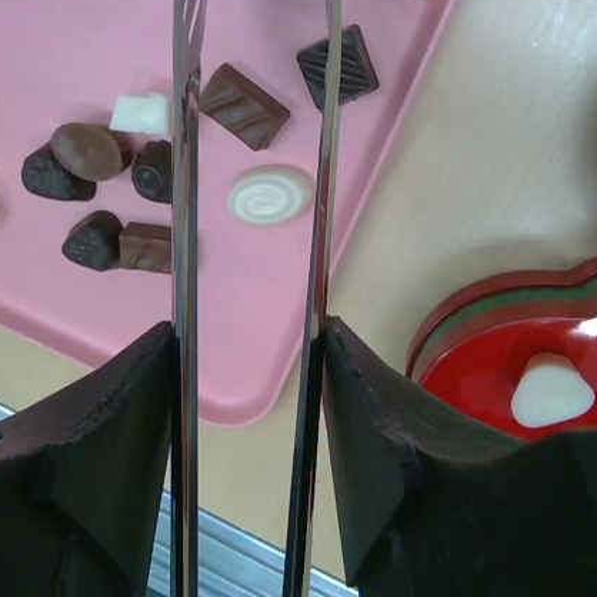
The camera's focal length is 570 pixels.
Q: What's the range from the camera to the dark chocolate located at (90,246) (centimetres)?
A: 26.8 cm.
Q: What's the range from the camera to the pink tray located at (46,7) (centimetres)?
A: 24.3 cm.
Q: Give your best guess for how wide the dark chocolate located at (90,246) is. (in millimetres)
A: 25 mm.
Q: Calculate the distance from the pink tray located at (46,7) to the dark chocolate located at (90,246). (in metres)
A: 0.107 m.
